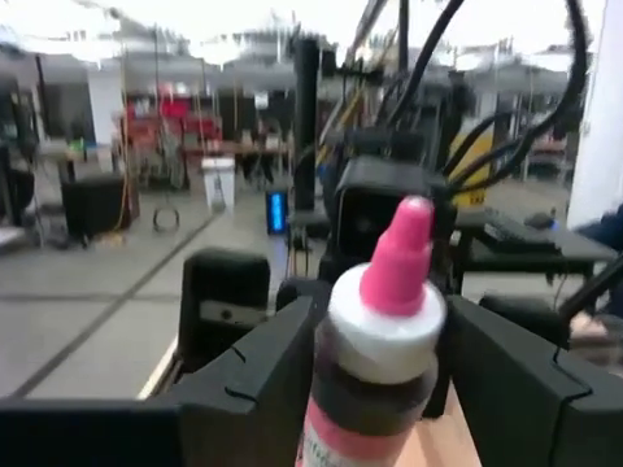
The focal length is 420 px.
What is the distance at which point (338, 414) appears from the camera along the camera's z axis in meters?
0.10

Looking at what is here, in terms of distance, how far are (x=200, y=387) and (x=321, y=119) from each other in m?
1.06

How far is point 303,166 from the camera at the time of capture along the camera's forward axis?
1014 millimetres

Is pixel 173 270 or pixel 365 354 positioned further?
pixel 173 270

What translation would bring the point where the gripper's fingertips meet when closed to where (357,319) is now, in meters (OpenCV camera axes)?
(-0.008, -0.001, -0.016)

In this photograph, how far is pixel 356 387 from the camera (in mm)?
95

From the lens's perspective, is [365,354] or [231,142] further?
[231,142]

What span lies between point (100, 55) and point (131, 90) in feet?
1.50

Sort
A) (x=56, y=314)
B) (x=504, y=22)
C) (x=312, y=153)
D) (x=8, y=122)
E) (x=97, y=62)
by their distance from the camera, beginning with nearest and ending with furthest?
1. (x=312, y=153)
2. (x=56, y=314)
3. (x=8, y=122)
4. (x=504, y=22)
5. (x=97, y=62)

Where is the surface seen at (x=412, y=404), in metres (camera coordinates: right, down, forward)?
(0.024, 0.040, 0.096)

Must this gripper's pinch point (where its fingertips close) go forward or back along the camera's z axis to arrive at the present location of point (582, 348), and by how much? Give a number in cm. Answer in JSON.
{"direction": "forward", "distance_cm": 52.4}

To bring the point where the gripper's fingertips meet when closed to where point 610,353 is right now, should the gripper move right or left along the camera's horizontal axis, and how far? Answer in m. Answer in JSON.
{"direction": "right", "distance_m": 0.448}

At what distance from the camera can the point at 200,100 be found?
17.053 feet

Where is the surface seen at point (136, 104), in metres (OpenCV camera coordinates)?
(-2.021, -1.503, 5.050)

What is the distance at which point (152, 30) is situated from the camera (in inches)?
191.80

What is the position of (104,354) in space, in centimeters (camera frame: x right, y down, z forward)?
(-107.1, 63.1, 225.2)

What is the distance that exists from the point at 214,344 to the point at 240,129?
17.631 feet

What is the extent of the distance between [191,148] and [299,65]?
4.66 meters

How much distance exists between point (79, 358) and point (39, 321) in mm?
610

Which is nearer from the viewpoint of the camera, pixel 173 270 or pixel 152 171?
pixel 173 270

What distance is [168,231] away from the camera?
14.537 ft

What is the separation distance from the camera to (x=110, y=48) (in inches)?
190.60

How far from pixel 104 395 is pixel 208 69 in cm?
412.4

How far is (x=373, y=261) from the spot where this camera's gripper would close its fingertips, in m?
0.02

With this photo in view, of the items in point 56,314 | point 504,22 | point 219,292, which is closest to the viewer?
point 219,292

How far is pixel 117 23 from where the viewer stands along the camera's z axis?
4.79m

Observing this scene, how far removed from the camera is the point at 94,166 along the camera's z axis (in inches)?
185.58
